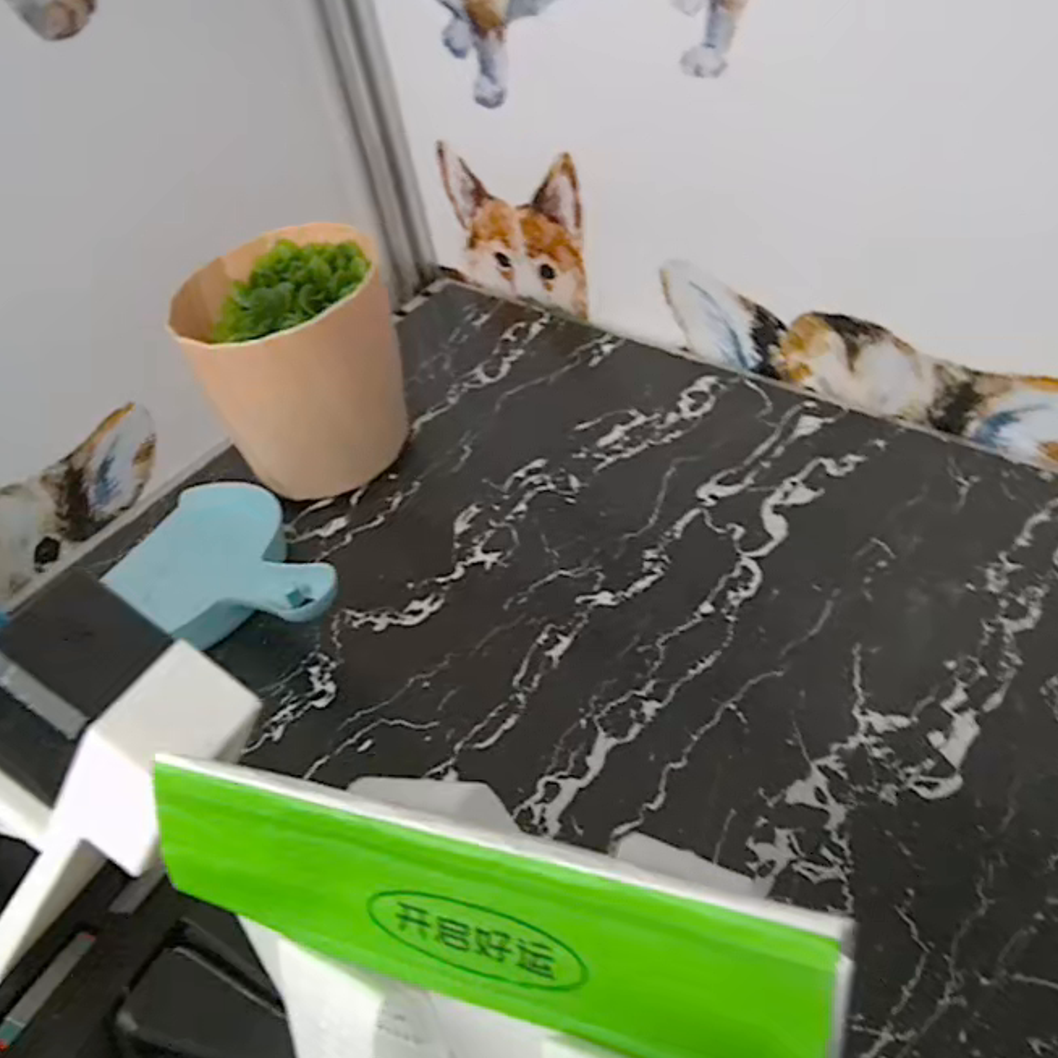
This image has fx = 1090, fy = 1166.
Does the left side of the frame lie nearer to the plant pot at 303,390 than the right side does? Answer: yes
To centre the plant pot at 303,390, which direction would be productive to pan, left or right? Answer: left
